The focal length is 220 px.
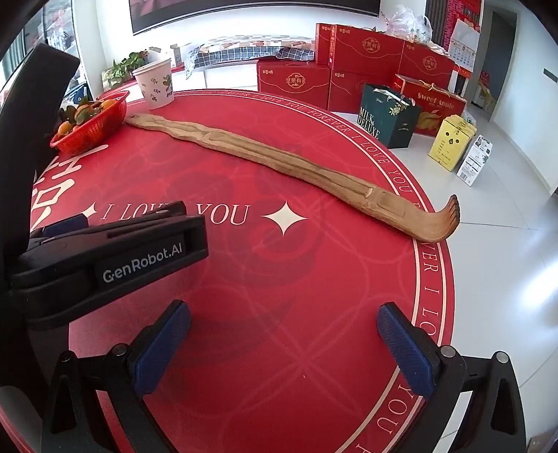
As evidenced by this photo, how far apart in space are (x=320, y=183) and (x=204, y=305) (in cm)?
11.4

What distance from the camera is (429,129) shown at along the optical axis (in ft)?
3.442

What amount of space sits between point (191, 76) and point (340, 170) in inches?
62.39

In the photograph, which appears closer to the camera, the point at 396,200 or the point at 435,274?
the point at 435,274

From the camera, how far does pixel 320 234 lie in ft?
0.453

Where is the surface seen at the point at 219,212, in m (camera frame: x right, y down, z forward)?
(-0.041, -0.010, 0.153)

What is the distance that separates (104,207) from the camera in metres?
0.163

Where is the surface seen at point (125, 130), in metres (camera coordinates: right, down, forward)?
(-0.239, -0.153, 0.266)

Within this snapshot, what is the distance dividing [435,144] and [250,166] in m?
1.134

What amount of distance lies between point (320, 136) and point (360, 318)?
17.9 cm

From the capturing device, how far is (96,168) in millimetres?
209

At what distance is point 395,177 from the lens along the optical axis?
0.572ft

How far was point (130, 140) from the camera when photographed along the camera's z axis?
0.241 metres

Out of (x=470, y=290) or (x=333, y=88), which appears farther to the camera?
(x=333, y=88)

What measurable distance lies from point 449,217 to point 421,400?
110mm

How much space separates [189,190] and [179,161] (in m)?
0.049

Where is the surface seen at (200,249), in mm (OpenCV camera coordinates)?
(-33, 9, 90)

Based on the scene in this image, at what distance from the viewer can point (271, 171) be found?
0.179m

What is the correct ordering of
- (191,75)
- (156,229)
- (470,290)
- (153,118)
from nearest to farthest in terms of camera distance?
1. (156,229)
2. (153,118)
3. (470,290)
4. (191,75)

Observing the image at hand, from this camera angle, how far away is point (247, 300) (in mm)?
112

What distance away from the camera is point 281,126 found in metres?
0.229

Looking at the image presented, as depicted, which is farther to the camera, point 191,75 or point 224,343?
point 191,75

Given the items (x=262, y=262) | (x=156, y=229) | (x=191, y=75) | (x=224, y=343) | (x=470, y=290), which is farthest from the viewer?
(x=191, y=75)
